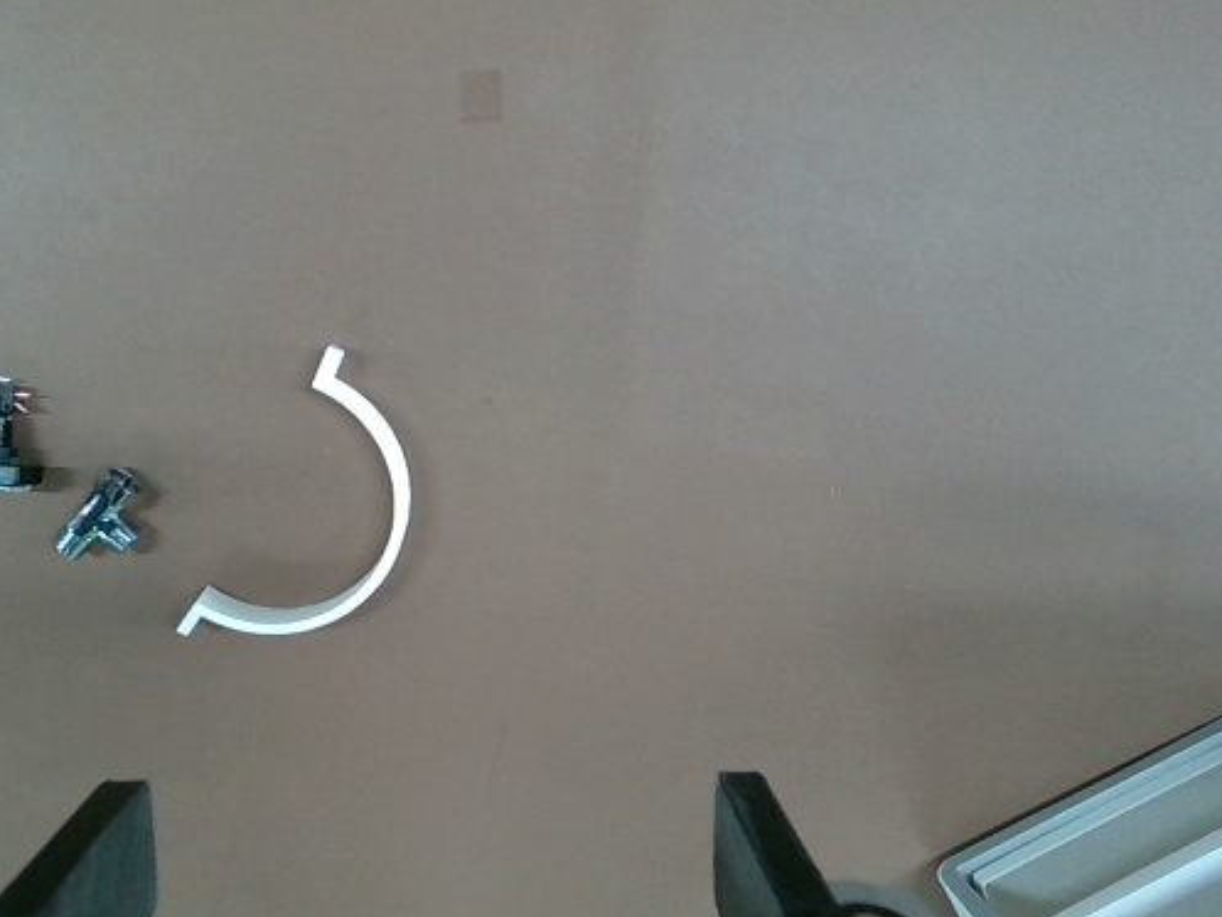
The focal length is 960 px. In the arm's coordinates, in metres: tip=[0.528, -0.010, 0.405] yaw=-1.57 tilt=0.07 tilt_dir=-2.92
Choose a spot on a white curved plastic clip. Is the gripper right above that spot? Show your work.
White curved plastic clip: at (222, 610)
Going straight down, the gripper lands at: (472, 433)
Offset right in the picture: about -0.154 m
Offset up in the picture: about -0.104 m
Picture right, in the arm's axes = (cos(yaw), sin(yaw)) = (cos(-1.57), sin(-1.57)) = (0.001, -1.000)
Picture up, in the arm's axes = (-sin(yaw), cos(yaw)) = (1.000, 0.001)
Move = offset right * picture right + offset up * picture up = -0.154 * (0.001, -1.000) + (-0.104) * (1.000, 0.001) = (-0.104, 0.154) m
New position = tip + move = (0.528, -0.010) + (-0.104, 0.154) = (0.424, 0.144) m
Distance to move = sqrt((-0.104)^2 + 0.154^2) = 0.186 m
Lined up (within 0.02 m)? 0.186 >= 0.02, so no
